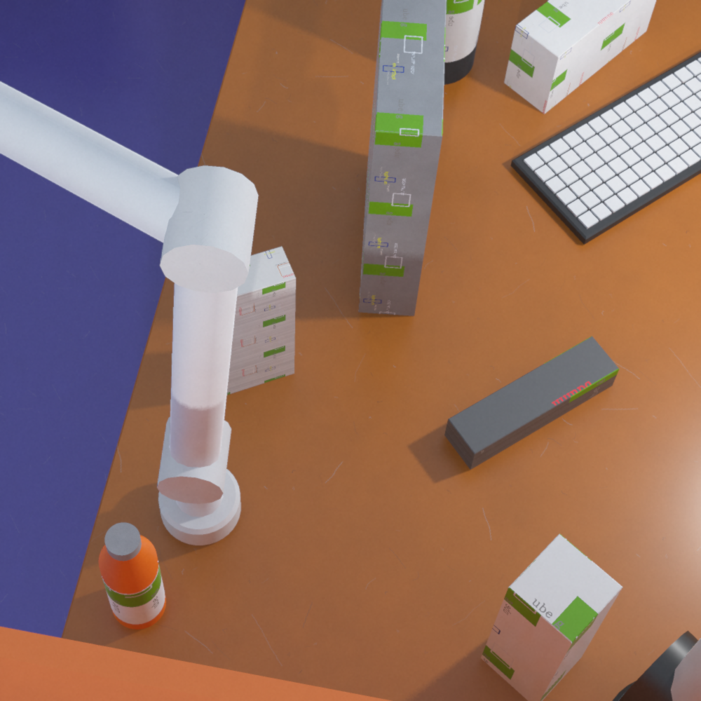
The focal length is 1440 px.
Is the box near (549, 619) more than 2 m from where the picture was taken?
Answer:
no
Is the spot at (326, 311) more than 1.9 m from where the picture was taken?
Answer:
no
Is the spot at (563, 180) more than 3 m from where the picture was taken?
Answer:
no
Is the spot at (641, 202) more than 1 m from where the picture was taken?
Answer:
yes
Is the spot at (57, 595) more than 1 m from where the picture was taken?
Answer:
yes
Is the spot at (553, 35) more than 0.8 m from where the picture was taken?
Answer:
yes
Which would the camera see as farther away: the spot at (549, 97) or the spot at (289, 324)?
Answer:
spot at (549, 97)
